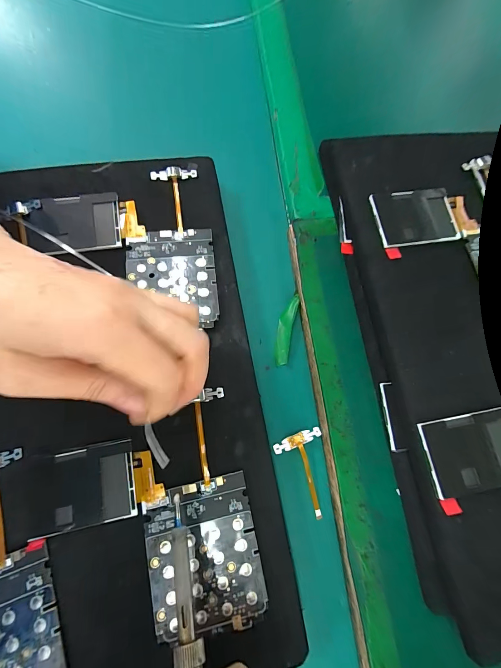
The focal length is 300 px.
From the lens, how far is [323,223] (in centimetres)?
25.1

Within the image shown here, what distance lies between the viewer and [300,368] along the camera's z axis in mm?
234

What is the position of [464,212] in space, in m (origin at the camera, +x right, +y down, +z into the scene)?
(0.163, -0.093, 0.232)

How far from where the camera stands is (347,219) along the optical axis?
0.23 meters

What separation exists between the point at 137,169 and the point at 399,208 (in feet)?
0.67

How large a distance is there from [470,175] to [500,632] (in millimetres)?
301

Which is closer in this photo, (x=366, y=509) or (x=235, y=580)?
(x=235, y=580)

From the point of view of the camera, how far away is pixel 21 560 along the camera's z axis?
0.550ft

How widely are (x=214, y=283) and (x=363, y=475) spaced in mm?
165

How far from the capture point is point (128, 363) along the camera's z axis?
134mm

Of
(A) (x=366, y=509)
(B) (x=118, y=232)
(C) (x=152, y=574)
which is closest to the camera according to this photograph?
(C) (x=152, y=574)

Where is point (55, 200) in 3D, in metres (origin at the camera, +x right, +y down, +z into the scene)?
(-0.142, -0.097, 0.221)

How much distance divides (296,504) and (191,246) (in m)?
0.20

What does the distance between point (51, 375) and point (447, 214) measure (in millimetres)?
275

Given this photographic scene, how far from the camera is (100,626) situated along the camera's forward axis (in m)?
0.17

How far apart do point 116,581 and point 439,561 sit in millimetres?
189

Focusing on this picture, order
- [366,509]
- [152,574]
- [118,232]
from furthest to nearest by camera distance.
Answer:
[118,232]
[366,509]
[152,574]

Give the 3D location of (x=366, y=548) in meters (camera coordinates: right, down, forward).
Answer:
(0.073, 0.134, 0.189)

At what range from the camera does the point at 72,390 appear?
5.39 inches

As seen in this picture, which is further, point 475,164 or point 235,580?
point 475,164

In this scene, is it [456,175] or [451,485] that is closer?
[451,485]

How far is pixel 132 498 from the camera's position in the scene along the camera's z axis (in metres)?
0.18

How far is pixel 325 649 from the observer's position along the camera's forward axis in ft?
0.63
